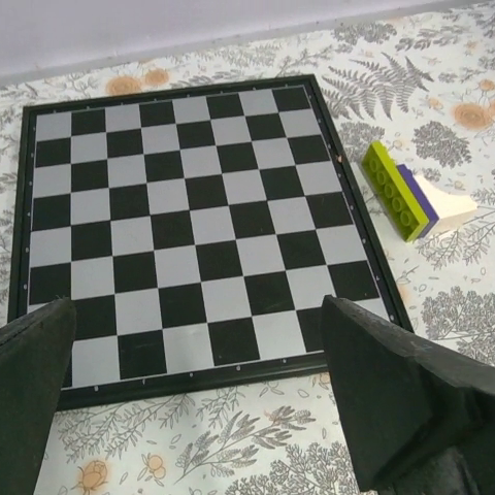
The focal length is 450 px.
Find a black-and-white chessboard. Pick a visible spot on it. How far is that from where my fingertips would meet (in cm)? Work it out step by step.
Where the fingertips would meet: at (194, 308), depth ≈ 14.9 cm
Black-and-white chessboard: at (191, 226), depth ≈ 39.1 cm
Ahead = object depth - fingertip depth = 39.1 - 14.9 = 24.2 cm
Right of the fingertips ≈ -0.6 cm
Down from the fingertips ≈ -4.2 cm
Total distance = sqrt(ahead^2 + right^2 + down^2) = sqrt(24.2^2 + (-0.6)^2 + (-4.2)^2) = 24.6 cm
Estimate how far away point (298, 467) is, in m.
0.317
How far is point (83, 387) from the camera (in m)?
0.327
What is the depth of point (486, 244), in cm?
40.2
